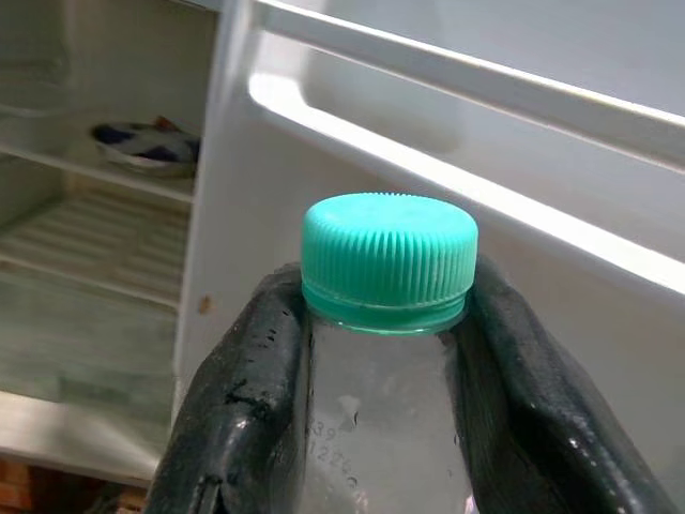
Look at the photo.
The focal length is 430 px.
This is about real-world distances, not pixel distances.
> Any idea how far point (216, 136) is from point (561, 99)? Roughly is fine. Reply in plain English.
Just about 19 cm.
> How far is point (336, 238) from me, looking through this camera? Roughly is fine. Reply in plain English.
7 cm from the camera.
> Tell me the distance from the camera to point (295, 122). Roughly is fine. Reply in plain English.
Somewhere near 23 cm.
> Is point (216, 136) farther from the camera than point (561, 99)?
yes
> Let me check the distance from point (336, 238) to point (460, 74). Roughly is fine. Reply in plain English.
Approximately 12 cm.
